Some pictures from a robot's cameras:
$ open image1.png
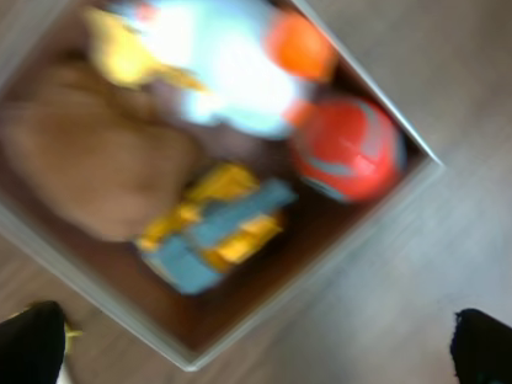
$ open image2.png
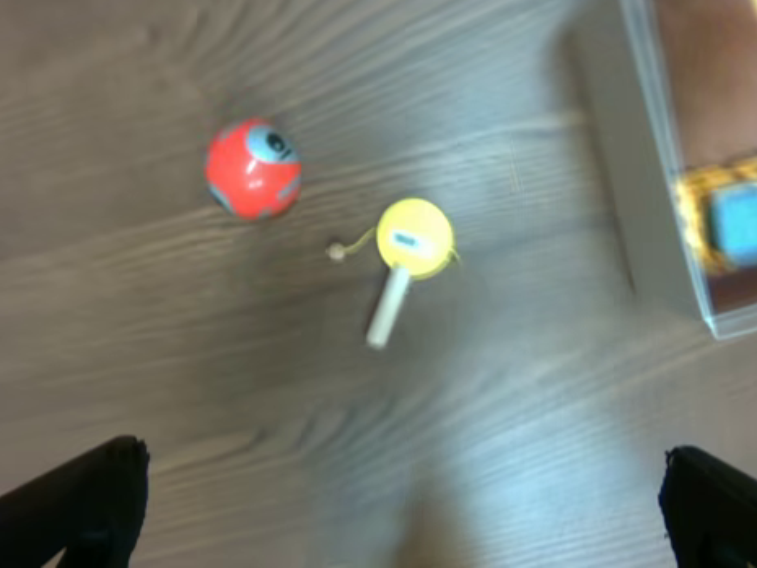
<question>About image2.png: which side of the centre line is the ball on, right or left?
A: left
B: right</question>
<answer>A: left</answer>
